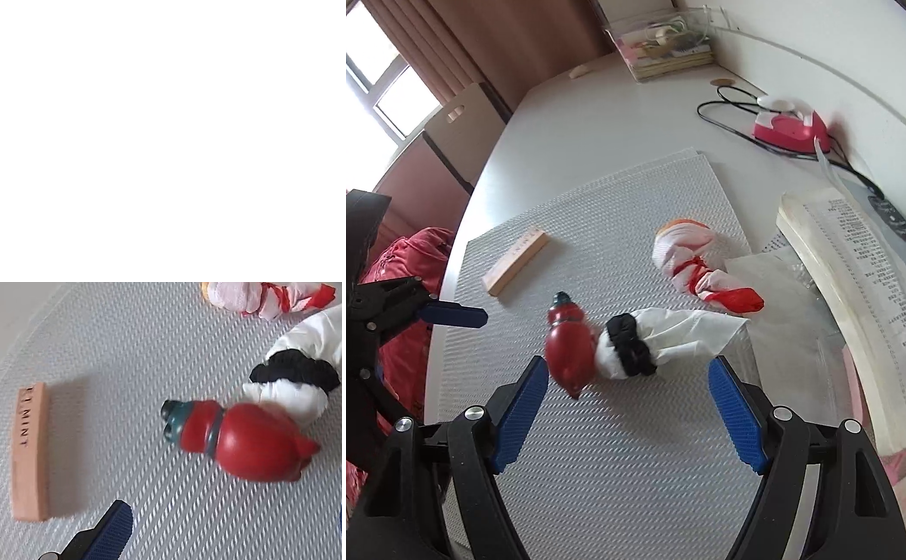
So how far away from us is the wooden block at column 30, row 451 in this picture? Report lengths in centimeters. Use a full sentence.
The range from the camera to the wooden block at column 30, row 451 is 15.8 cm.
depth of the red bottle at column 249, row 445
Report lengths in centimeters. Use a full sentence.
The picture puts the red bottle at column 249, row 445 at a depth of 12.0 cm.
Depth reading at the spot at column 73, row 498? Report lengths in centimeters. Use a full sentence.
The distance from the camera to the spot at column 73, row 498 is 16.3 cm.
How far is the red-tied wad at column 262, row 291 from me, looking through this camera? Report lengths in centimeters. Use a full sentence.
The range from the camera to the red-tied wad at column 262, row 291 is 15.6 cm.
